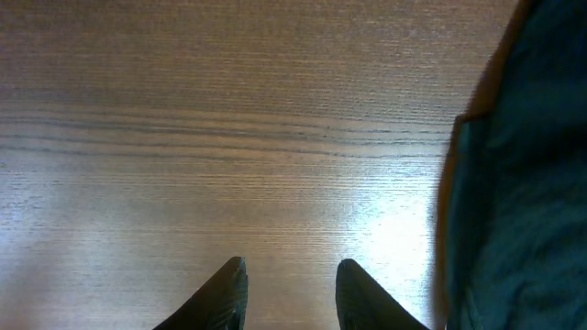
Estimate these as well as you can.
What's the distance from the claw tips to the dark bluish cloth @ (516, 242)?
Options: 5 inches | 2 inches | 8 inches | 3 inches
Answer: 8 inches
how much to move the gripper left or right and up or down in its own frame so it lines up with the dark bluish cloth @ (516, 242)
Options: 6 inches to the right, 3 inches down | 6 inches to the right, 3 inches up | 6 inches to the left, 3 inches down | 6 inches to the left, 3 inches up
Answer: 6 inches to the right, 3 inches down
